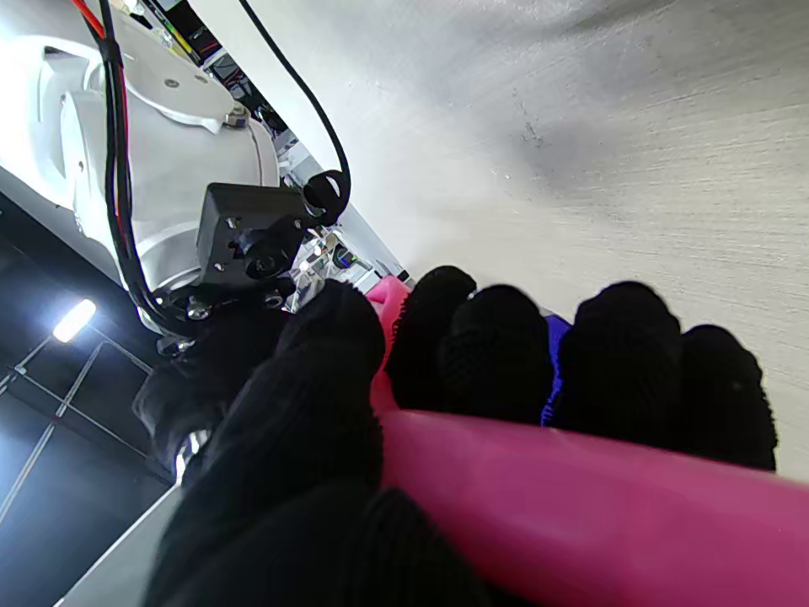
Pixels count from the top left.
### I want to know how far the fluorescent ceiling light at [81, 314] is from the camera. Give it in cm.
about 439.4 centimetres

